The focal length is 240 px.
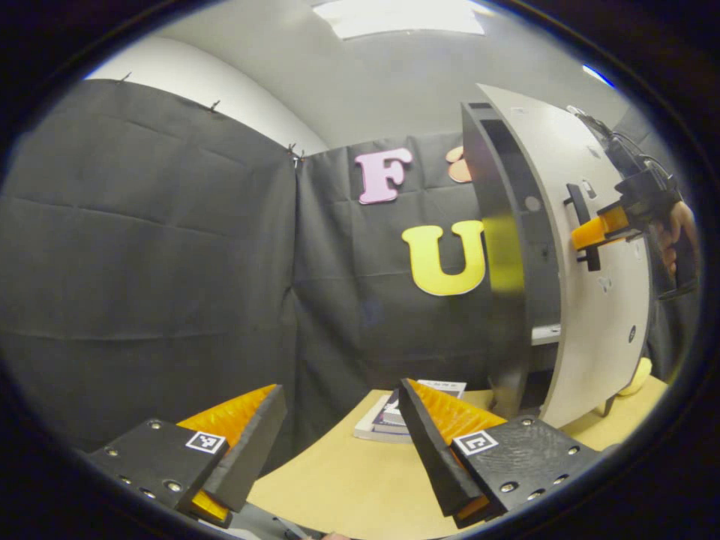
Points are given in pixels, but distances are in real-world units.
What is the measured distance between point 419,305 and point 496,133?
0.802m

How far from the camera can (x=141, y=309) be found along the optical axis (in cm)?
48.1

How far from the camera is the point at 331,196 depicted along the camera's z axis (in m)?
1.194

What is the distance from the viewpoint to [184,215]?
0.661 metres

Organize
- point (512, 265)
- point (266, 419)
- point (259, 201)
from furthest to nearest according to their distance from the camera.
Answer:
1. point (259, 201)
2. point (512, 265)
3. point (266, 419)

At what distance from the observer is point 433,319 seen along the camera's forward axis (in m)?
0.954

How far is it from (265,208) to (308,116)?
2.059 m

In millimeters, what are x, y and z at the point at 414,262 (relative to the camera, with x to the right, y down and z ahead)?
(235, -35, 1014)

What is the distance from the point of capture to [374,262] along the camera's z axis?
1.069 m

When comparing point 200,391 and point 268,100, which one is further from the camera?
point 268,100

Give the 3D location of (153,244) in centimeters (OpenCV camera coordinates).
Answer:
(-64.7, -9.7, 54.5)

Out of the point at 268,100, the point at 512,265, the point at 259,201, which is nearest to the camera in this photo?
the point at 512,265

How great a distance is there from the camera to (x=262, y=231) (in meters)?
1.003

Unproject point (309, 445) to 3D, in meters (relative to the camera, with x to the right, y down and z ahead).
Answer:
(-0.252, 1.091, 0.961)

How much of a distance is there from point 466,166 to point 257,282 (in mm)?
1169

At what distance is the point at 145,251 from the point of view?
51.9cm

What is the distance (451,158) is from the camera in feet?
3.500

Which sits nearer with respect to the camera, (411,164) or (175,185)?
(175,185)

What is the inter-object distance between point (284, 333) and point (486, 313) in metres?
0.879

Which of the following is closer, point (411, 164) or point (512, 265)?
point (512, 265)

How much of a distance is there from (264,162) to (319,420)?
158.6 centimetres

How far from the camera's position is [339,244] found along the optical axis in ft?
3.698

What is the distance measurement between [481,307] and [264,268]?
0.937 meters
